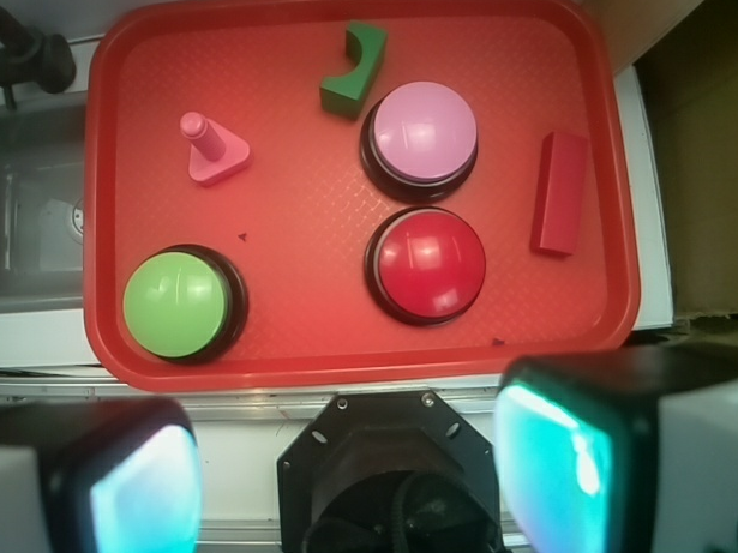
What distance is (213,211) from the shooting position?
29.0 centimetres

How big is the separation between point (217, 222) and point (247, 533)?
237 millimetres

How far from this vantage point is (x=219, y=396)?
0.286 metres

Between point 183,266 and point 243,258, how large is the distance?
4.6 centimetres

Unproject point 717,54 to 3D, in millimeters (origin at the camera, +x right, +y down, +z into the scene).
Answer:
(258, -164, 264)

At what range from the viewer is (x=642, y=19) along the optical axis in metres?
0.268

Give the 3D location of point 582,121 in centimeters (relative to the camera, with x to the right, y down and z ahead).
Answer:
(17.3, -12.5, 31.7)

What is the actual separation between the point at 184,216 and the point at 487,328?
0.243 m

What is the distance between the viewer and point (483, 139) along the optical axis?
309 millimetres

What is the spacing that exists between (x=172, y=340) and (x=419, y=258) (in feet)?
0.570

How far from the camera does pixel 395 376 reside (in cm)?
28.0

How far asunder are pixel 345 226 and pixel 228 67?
0.512ft

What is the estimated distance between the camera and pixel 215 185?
29.2 cm

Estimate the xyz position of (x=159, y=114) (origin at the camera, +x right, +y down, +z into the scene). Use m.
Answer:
(-0.163, -0.126, 0.293)

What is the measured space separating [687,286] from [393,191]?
0.255 meters

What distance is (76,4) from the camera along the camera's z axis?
272 mm

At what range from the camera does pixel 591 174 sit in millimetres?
312

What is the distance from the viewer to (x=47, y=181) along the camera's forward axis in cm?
31.3
